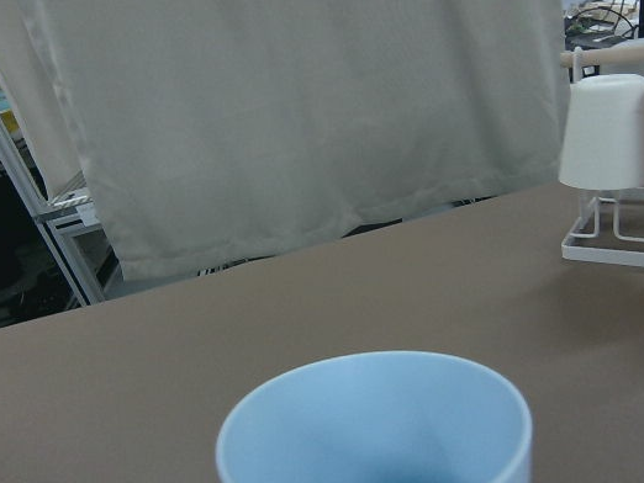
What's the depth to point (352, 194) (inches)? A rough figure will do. 51 in
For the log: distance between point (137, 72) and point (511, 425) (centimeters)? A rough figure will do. 115 cm
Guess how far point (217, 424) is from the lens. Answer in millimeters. 464 mm
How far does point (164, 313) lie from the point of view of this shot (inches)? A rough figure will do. 26 in
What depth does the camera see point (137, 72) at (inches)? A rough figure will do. 46 in
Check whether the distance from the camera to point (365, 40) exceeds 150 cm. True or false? false
